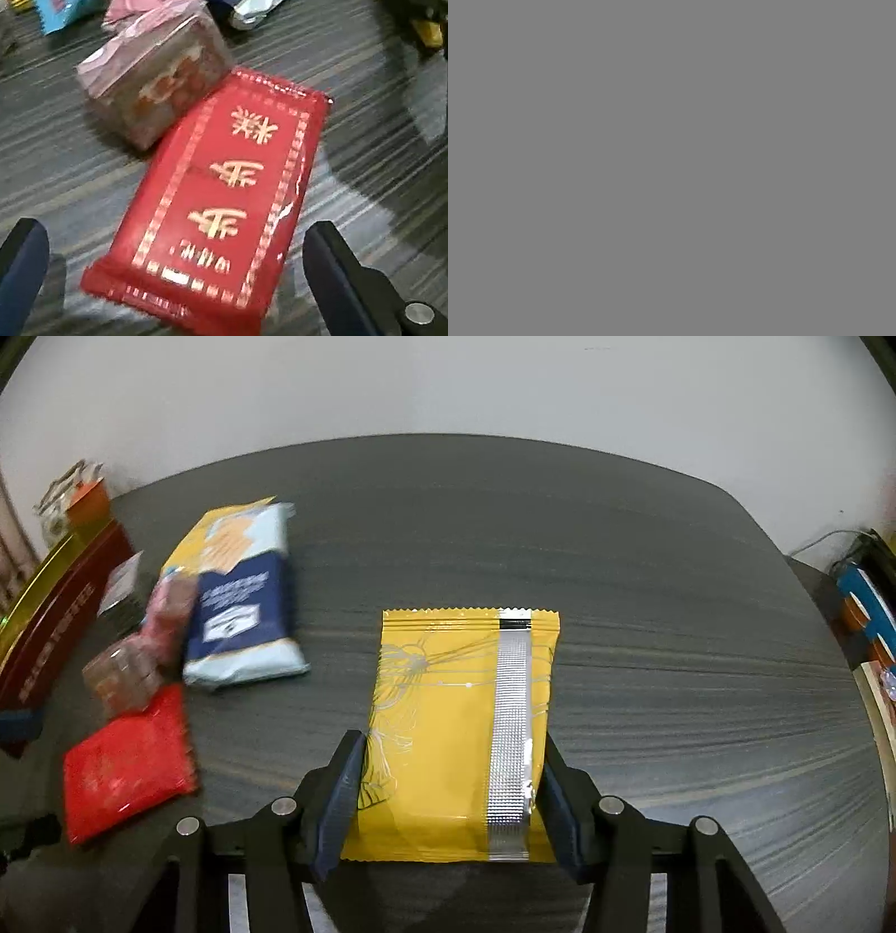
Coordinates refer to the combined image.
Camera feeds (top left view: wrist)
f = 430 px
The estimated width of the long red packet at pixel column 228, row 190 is 5.4 cm.
